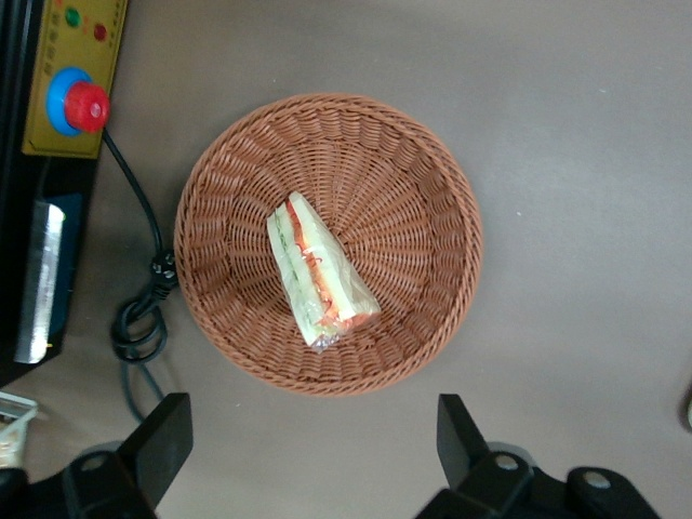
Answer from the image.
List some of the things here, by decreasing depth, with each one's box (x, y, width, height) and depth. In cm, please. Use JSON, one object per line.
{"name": "brown wicker basket", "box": [175, 94, 307, 302], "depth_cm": 42.4}
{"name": "black yellow control box", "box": [22, 0, 105, 158], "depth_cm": 34.9}
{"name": "wrapped sandwich", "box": [267, 192, 114, 159], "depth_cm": 34.5}

